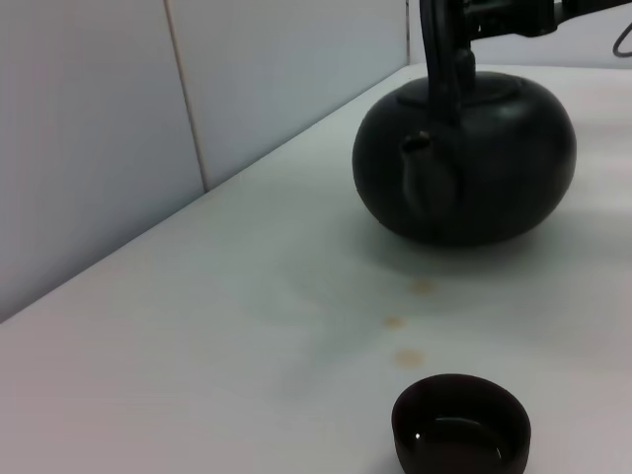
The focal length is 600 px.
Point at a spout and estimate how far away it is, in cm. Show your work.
Position in the image: (429, 175)
Edge pixels: (403, 179), (455, 175)
Span in pixels = sqrt((455 - 403)**2 + (179 - 175)**2) = 52 px
Actual span ~ 2.8 cm
Distance from the camera = focal length * actual span / span in pixels = 600 * 2.8 / 52 = 32.3 cm
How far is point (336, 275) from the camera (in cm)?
37.2
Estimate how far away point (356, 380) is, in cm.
29.1
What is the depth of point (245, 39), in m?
0.508
